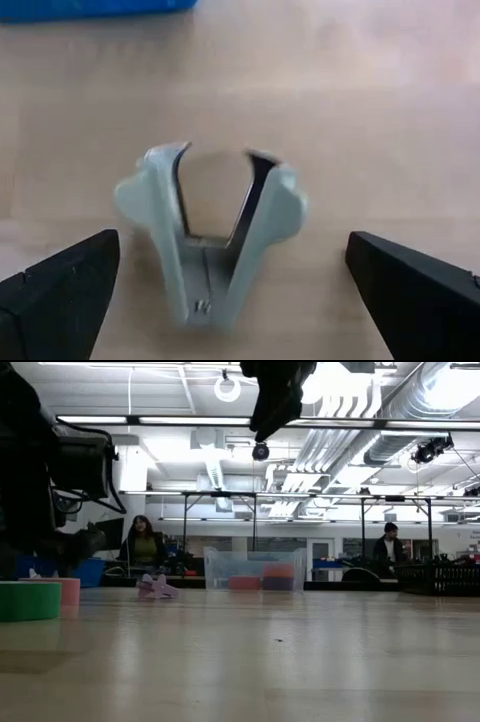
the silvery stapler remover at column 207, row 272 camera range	101mm
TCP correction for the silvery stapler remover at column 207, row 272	left 9mm, down 2mm
